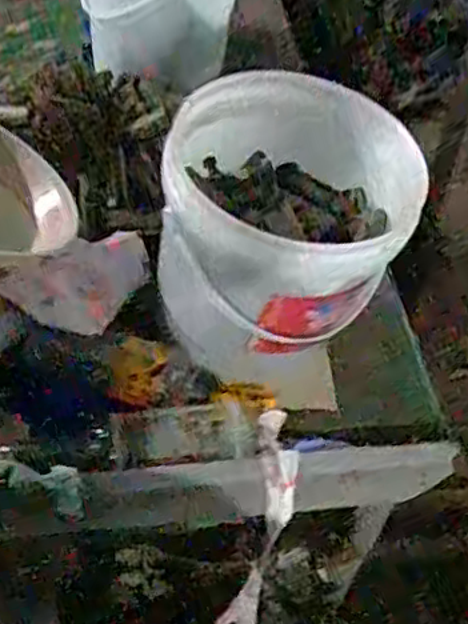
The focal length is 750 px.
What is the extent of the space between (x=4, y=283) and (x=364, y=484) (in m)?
0.360

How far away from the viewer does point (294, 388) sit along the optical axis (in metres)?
0.710

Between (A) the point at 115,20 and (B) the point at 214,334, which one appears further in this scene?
(A) the point at 115,20

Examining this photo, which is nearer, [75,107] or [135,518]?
[135,518]

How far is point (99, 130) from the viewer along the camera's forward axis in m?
0.788

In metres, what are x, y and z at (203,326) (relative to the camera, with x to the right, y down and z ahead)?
(-0.027, 0.013, 0.655)

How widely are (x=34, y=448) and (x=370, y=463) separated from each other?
0.296 m

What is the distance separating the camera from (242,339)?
66.2 centimetres

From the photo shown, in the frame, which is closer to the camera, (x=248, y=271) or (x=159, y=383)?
(x=248, y=271)

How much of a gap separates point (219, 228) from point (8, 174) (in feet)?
0.831

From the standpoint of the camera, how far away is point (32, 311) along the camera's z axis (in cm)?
64.2

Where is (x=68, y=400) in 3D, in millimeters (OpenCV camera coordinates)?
(-145, 77, 653)

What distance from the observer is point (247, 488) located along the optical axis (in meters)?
0.647

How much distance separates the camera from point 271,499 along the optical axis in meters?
0.650

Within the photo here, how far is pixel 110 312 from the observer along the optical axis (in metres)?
0.689

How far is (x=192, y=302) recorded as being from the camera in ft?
2.092

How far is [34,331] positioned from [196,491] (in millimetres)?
200

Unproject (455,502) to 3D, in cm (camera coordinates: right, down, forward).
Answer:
(19.6, 17.1, 68.9)

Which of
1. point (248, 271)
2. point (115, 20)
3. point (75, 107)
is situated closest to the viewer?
point (248, 271)

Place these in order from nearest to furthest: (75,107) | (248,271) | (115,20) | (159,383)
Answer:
(248,271)
(159,383)
(75,107)
(115,20)

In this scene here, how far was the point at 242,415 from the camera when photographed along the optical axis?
2.214 feet

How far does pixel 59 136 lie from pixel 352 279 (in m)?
0.333

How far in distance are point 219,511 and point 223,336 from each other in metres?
0.152
